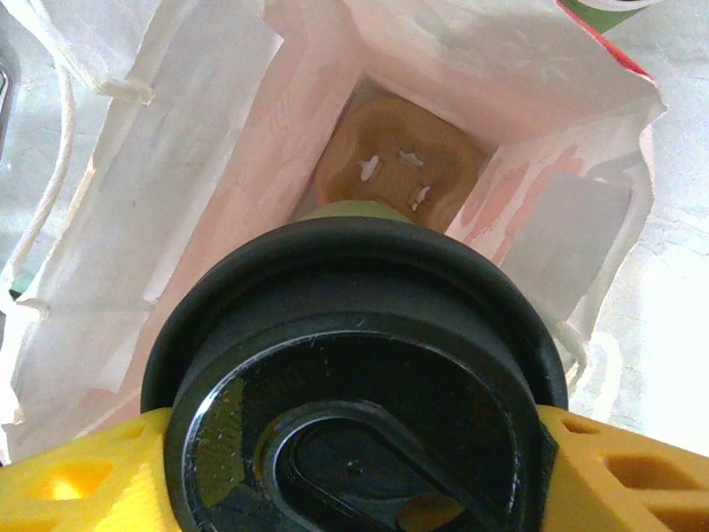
am i right that the takeout coffee at [352, 380] is further from camera than the point at [640, 33]
A. Yes B. No
Answer: B
dist the point at [426, 472] to the point at [692, 147]?
A. 24 inches B. 15 inches
Answer: B
Tell me how far it is between the point at [524, 463] and the point at [195, 296].
A. 4 inches B. 3 inches
Answer: B
More than 5 inches between the camera and the point at [195, 296]?
A. No B. Yes
Answer: A
Could you estimate how far the point at [306, 401] is from the camera?
A. 6 inches B. 4 inches C. 2 inches D. 3 inches
Answer: D
What distance separates the point at [306, 401] from the point at [545, 368]?
A. 5 inches B. 3 inches C. 2 inches
Answer: C
Need the farther of the point at [692, 147] and the point at [545, 368] from the camera.
A. the point at [692, 147] B. the point at [545, 368]
Answer: A
